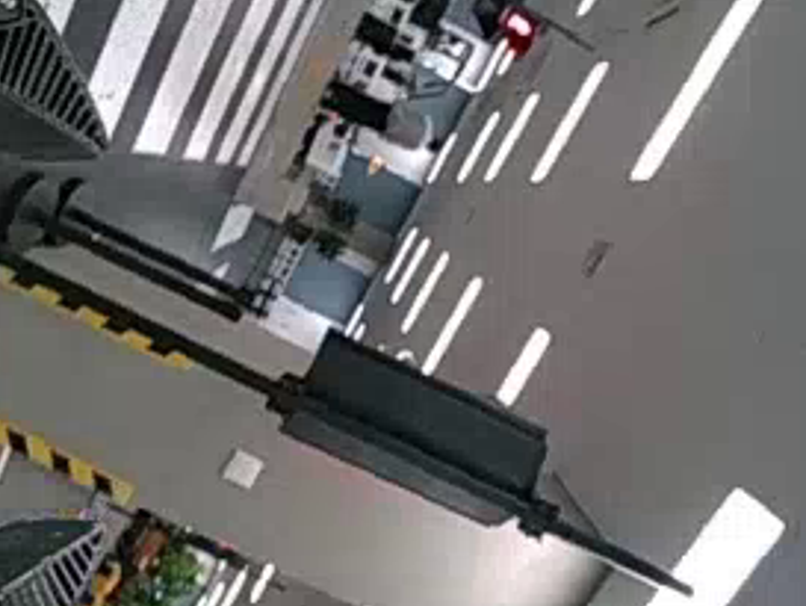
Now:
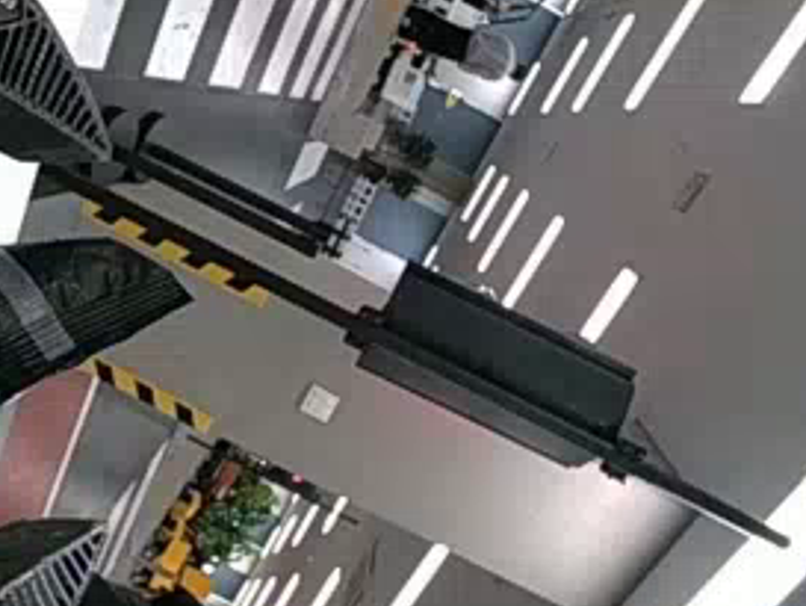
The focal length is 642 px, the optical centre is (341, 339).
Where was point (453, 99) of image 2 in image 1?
[375, 166]
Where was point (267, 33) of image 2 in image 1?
[192, 103]
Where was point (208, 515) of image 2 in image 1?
[128, 588]
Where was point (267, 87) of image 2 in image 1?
[192, 152]
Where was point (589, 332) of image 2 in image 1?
[506, 392]
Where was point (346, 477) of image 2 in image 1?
[274, 546]
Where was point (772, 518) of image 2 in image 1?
[677, 569]
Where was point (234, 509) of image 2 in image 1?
[158, 580]
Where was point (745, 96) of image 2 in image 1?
[635, 172]
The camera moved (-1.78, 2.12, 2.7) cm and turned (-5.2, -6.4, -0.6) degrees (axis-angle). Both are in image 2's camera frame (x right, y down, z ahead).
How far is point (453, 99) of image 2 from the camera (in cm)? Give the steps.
In image 1: (375, 166)
Lens distortion: small
Corrected for the turn = (375, 166) rotated by (5.2, 6.4, 0.6) degrees = (452, 100)
Shift in x = 452 - 453 = -1 px, too small to triangulate
Depth by eye ≈ 1070.5 cm
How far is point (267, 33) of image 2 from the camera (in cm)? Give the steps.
In image 1: (192, 103)
Lens distortion: small
Corrected for the turn = (192, 103) rotated by (5.2, 6.4, 0.6) degrees = (265, 39)
Shift in y = 39 - 33 = 6 px, too small to triangulate
Depth by eye ≈ 337.2 cm
